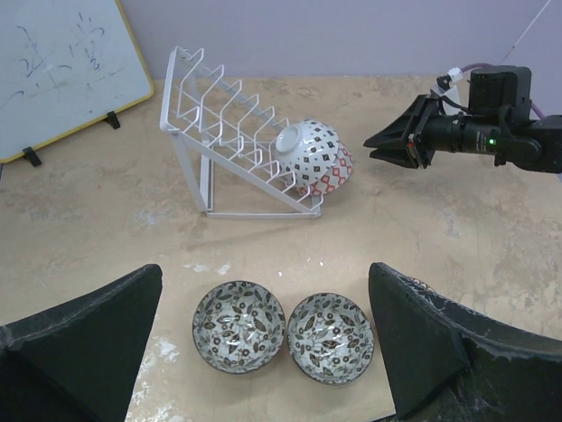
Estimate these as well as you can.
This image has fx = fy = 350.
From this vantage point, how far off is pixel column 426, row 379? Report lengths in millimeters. about 88 millimeters
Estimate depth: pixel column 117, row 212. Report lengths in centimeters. about 56.0 centimeters
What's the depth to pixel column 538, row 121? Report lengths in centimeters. about 44.6 centimeters
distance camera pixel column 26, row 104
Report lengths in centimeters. about 54.9 centimeters
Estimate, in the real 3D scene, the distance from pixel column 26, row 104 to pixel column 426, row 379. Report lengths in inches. about 26.3 inches
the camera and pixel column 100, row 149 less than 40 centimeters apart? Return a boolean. false
